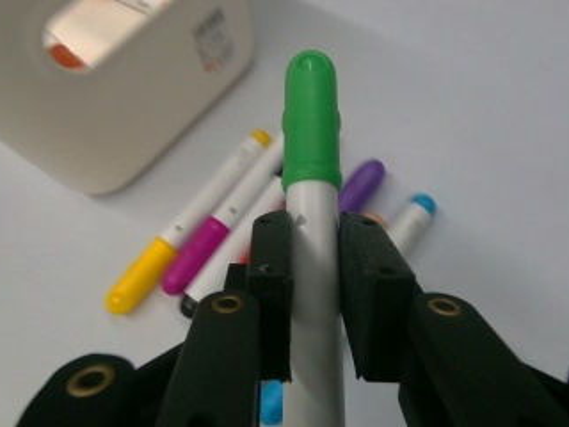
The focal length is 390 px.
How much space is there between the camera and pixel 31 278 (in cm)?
23.3

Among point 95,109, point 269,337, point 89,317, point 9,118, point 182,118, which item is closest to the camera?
point 269,337

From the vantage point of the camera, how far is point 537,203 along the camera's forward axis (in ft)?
0.674

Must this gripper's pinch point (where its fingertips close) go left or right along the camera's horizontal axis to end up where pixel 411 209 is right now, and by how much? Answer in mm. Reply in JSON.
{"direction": "right", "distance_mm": 60}

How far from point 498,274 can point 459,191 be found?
49 mm

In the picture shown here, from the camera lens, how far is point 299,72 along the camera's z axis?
126mm

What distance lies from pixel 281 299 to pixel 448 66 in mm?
239

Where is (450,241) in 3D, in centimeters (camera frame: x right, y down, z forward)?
(8.7, 1.4, 20.4)

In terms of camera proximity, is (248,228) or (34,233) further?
(34,233)

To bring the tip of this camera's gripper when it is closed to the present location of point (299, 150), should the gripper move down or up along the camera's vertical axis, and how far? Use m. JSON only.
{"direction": "up", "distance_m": 0.025}

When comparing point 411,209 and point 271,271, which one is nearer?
point 271,271

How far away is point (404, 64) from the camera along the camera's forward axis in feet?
0.857

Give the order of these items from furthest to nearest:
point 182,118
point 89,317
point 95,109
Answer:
point 182,118 > point 89,317 > point 95,109

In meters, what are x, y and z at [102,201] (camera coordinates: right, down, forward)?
(-0.120, -0.008, 0.250)

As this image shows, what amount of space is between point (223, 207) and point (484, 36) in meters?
0.209

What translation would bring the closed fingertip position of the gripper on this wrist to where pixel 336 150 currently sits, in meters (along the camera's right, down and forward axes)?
(0.009, -0.025, 0.003)

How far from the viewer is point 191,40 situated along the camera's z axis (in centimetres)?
21.6

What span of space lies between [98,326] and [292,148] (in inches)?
6.57

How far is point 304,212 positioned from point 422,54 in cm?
21.5

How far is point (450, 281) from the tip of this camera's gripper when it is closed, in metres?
0.116

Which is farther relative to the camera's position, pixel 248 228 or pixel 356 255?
pixel 248 228

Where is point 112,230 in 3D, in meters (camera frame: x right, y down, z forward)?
(-0.108, 0.011, 0.239)

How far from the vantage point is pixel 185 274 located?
0.671 ft

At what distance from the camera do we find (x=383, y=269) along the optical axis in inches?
2.96

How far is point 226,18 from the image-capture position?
0.228 metres

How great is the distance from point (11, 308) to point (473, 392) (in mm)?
260

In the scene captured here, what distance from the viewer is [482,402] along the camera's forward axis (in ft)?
0.157
